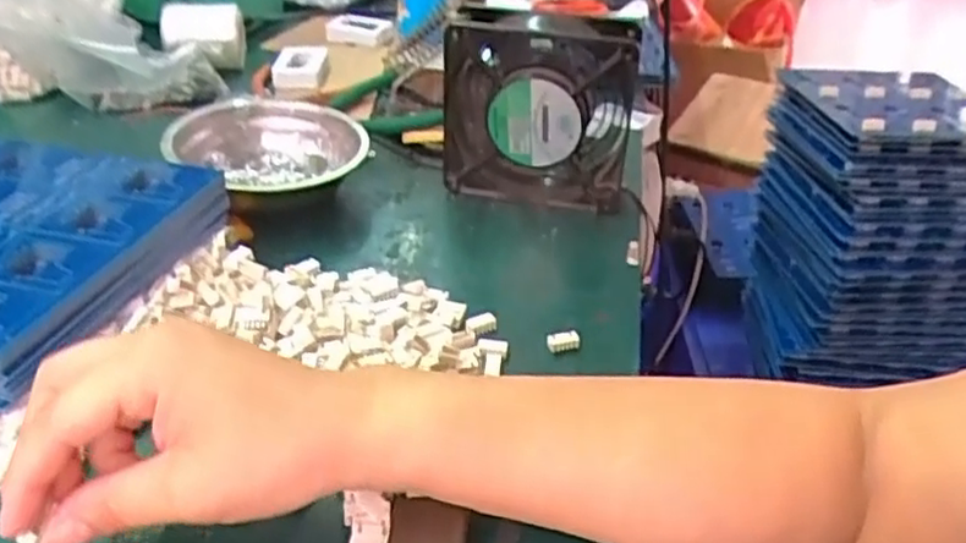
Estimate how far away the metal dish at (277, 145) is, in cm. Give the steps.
Edge pixels: (162, 135), (367, 157)
Real size ≈ 13.7 cm
Size in the image = √((367 - 162)² + (157 - 135)²) = 206 px
Focal length ≈ 820 px
Depth = focal length × real size / size in the image = 820 × 13.7 / 206 = 54.5 cm
